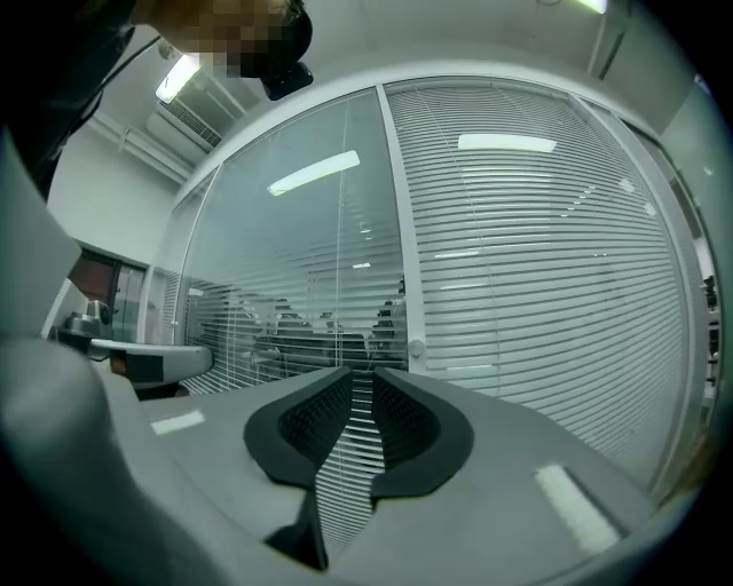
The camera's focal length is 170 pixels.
How do the post @ (406, 229) and the spot at pixel (348, 139) compare, which is closer to the camera?
=> the post @ (406, 229)
How do the knob @ (417, 348) and the spot at pixel (308, 208) compare, which is closer to the camera?
=> the knob @ (417, 348)
How do the spot at pixel (438, 260) and the spot at pixel (375, 248) compare, which is closer to the camera?
=> the spot at pixel (438, 260)
